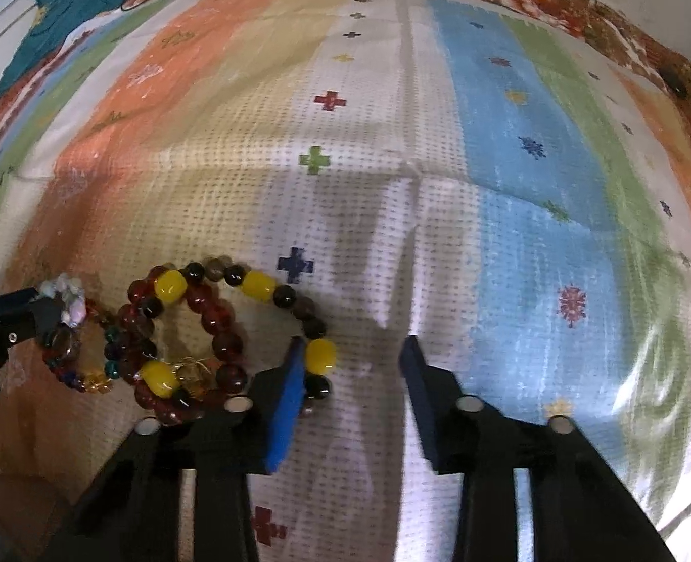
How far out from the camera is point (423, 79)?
18.9 cm

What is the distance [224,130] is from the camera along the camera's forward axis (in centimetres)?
16.2

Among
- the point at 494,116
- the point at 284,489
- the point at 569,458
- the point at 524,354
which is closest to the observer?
the point at 569,458

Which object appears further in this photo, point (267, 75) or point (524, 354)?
point (267, 75)

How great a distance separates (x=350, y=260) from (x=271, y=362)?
5.5cm

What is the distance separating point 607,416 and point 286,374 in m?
0.169

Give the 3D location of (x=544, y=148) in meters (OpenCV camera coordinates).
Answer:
(0.141, -0.094, 0.174)

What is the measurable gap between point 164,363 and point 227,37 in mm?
291

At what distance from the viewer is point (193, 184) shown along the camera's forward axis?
0.151 metres

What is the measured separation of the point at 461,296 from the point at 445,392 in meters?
0.059

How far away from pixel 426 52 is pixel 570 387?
26.9 cm

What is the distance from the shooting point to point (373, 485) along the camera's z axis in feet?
0.330

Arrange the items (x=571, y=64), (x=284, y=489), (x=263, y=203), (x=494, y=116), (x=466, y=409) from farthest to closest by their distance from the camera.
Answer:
(x=571, y=64) > (x=494, y=116) > (x=263, y=203) > (x=284, y=489) > (x=466, y=409)

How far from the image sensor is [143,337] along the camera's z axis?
0.121m

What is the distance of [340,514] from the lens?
3.77 inches

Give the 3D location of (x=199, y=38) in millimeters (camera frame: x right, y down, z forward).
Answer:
(-152, -243, 218)

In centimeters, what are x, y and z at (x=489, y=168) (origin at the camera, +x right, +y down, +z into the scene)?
(8.4, -6.6, 16.0)

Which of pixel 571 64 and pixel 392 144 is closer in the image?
pixel 392 144

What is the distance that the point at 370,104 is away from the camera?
6.81 inches

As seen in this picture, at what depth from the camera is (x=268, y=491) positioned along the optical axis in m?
0.101

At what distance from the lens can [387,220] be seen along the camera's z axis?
0.462 ft

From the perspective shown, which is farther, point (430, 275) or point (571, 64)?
point (571, 64)
